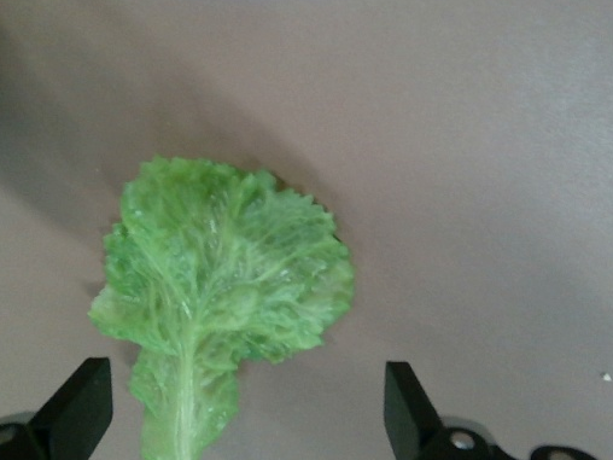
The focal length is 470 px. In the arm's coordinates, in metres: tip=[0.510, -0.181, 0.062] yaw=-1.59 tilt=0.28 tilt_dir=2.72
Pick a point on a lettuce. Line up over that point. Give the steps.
Lettuce: at (229, 268)
Where the gripper would land: (269, 297)
Gap right in the picture ≈ -0.017 m
Gap up in the picture ≈ 0.014 m
Picture right, in the arm's axes = (cos(yaw), sin(yaw)) = (cos(-1.59), sin(-1.59)) = (-0.019, -1.000)
Picture up, in the arm's axes = (-sin(yaw), cos(yaw)) = (1.000, -0.019)
Move = gap right × picture right + gap up × picture up = -0.017 × (-0.019, -1.000) + 0.014 × (1.000, -0.019) = (0.014, 0.017) m
Target = tip + move = (0.510, -0.181) + (0.014, 0.017) = (0.524, -0.164) m
Length of the move = √(0.014² + 0.017²) = 0.022 m
Lined up before the move (within 0.02 m)? 0.022 ≥ 0.02, so no
